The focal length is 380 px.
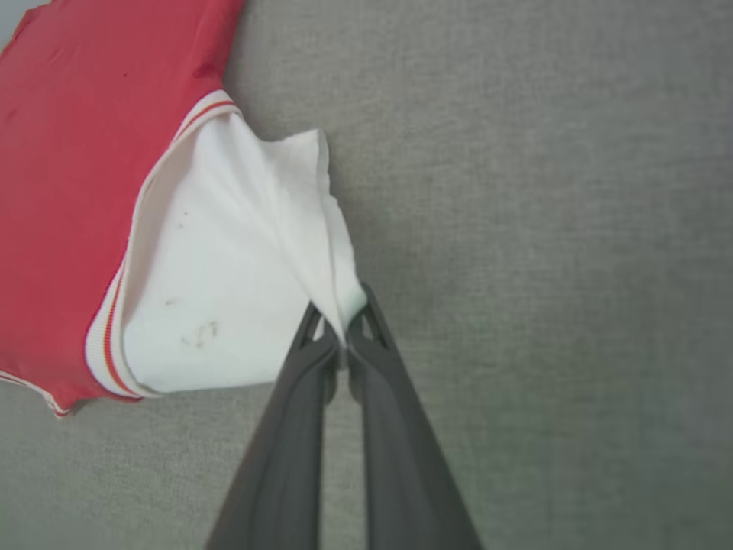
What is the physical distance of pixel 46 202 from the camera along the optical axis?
0.712ft

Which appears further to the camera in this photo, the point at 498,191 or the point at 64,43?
the point at 64,43

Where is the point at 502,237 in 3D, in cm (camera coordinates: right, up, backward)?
(5.1, 1.4, -14.3)

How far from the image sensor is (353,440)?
0.456ft

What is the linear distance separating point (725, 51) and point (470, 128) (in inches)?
3.83

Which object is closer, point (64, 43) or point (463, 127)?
point (463, 127)

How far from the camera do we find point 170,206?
165 mm

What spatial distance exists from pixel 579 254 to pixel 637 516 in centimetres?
8.6

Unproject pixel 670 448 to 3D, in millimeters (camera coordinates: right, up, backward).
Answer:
(95, -54, -119)

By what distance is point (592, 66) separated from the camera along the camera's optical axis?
150 mm

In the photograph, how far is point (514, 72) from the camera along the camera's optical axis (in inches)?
6.16

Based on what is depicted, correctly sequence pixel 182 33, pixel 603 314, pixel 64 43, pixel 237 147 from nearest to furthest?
pixel 603 314 < pixel 237 147 < pixel 182 33 < pixel 64 43

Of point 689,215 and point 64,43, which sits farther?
point 64,43

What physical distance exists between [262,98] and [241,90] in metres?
0.02

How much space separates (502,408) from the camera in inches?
5.20

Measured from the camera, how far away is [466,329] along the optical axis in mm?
139

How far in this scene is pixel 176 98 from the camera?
0.645 ft

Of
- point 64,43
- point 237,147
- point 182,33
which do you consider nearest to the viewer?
point 237,147

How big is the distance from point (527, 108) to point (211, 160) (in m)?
0.13

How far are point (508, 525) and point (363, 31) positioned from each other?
0.709ft

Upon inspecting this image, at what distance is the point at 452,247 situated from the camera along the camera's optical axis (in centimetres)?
14.6

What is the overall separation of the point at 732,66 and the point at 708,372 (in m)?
0.11

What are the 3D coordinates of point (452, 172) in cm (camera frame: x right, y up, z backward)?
(3.5, 4.2, -15.3)
